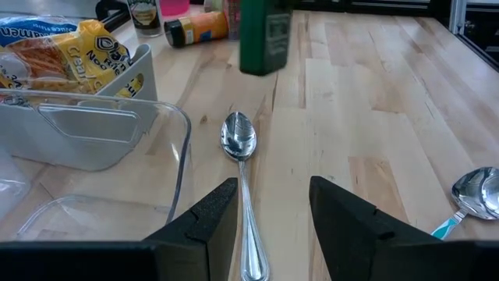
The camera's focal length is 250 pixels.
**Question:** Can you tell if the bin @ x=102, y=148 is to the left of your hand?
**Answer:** yes

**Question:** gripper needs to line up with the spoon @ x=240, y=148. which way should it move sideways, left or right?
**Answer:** left

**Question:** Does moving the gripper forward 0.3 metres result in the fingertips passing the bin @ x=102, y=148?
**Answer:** yes

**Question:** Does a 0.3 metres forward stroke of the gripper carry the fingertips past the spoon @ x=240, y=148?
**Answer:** yes

